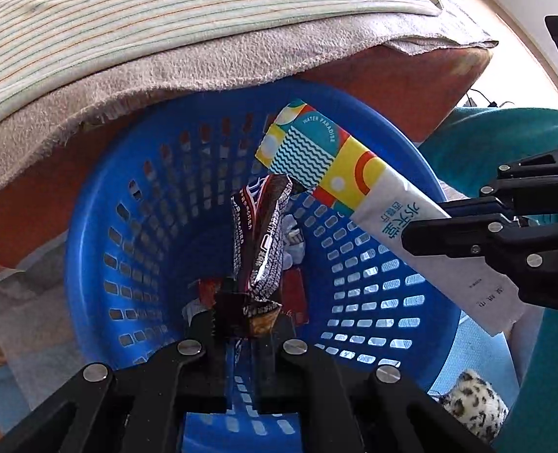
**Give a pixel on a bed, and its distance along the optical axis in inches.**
(x=122, y=31), 4 inches

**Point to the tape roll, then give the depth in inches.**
I'd need a view that shows the tape roll, and this one doesn't.

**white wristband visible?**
no

